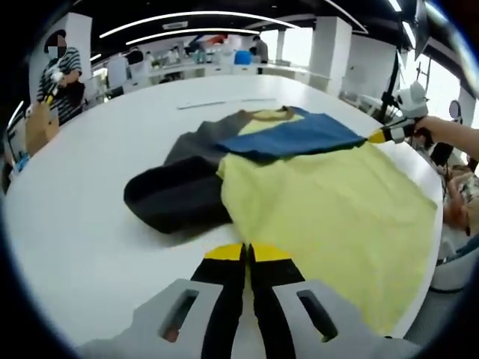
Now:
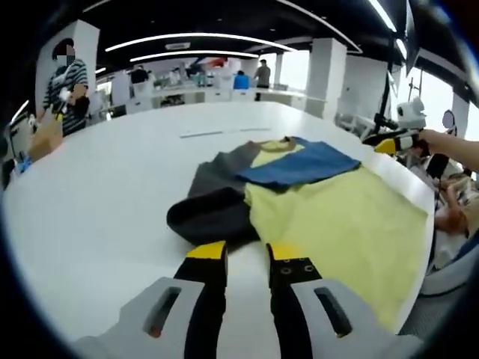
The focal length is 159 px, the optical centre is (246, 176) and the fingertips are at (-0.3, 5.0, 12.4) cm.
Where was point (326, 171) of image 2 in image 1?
[326, 143]
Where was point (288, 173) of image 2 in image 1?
[281, 144]
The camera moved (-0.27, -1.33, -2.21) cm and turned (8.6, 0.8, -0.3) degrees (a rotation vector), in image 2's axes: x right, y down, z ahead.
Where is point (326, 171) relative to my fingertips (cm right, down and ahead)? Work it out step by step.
In image 1: (326, 143)
Lens distortion: too large to triangulate
Depth by eye: about 29.2 cm
Right of the camera: about 16.2 cm
Down from the camera: about -1.0 cm
From the fingertips = (right, down, depth) - fingertips = (16.2, -1.0, 29.2) - (-0.3, 5.0, 12.4) = (16.5, -6.0, 16.8) cm
Between the fingers? no
